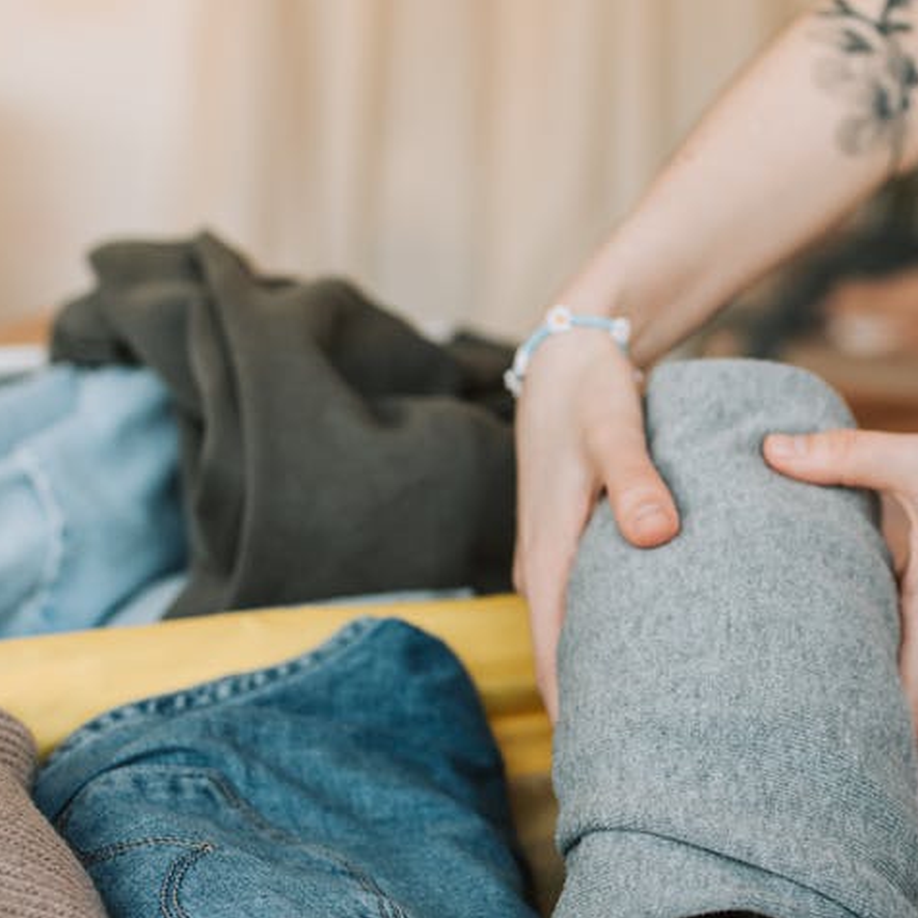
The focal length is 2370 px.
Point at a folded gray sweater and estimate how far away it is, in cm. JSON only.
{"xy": [737, 695], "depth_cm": 87.1}
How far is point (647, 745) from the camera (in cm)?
86.5
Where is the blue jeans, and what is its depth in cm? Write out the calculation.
Position in the image: (288, 818)
Endpoints: (85, 864), (502, 766)
Apparent size = sqrt((502 - 85)^2 + (864 - 766)^2) = 428 px
True size ≈ 16.7 cm
Distance from the camera = focal length * true size / apparent size = 2370 * 16.7 / 428 = 92.5 cm
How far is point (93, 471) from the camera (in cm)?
120.2
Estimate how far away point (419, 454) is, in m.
1.15
